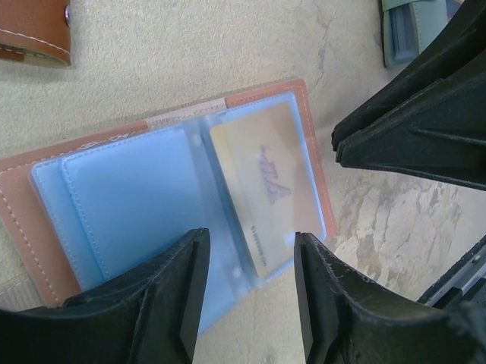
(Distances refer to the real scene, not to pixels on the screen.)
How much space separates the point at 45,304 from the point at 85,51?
99 millimetres

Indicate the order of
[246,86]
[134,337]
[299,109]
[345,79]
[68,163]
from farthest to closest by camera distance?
[345,79] → [299,109] → [246,86] → [68,163] → [134,337]

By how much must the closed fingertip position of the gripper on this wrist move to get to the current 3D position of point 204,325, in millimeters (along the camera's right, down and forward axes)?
(-23, 44, 10)

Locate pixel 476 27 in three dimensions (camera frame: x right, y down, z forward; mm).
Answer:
(109, -73, 144)

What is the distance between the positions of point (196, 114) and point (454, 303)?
15.34 inches

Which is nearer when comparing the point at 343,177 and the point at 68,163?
the point at 68,163

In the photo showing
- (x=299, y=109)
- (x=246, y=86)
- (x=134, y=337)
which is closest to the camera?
(x=134, y=337)

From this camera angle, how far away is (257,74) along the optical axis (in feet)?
0.60

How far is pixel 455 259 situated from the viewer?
0.37m

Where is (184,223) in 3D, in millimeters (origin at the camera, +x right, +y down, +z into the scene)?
(-26, 19, 150)

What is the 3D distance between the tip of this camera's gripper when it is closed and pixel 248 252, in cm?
2.8

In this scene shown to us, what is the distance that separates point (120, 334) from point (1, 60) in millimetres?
108

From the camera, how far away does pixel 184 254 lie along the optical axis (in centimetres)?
11.3

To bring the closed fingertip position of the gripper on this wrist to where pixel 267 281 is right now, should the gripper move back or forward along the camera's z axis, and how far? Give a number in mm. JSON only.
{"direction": "forward", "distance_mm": 35}

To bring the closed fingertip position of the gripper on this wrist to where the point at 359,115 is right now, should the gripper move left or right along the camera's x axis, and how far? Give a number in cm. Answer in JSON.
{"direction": "right", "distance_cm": 5.8}

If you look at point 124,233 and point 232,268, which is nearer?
point 124,233

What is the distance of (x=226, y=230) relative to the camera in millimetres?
166

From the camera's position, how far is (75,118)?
5.21 inches

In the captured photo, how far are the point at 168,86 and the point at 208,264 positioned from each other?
0.274 feet

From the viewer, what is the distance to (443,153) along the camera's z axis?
158 millimetres

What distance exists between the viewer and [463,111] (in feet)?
0.48

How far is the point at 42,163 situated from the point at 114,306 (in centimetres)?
6.7

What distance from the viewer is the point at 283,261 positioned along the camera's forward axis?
0.616ft

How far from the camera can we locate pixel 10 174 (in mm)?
121

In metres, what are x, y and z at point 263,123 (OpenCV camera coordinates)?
(0.011, -0.031, 0.174)

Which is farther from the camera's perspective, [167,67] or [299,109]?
[299,109]

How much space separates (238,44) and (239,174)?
0.07m
